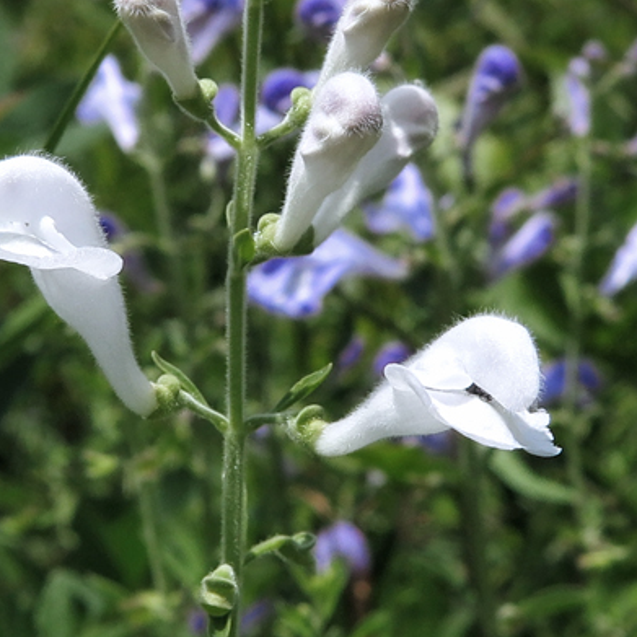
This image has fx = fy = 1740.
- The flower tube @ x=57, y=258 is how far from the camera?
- ~12.2 centimetres
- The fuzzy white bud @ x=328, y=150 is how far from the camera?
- ~12.6 centimetres
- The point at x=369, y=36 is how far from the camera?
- ~13.2 centimetres
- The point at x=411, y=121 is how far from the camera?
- ~13.7 centimetres
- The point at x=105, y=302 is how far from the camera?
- ~12.9 centimetres
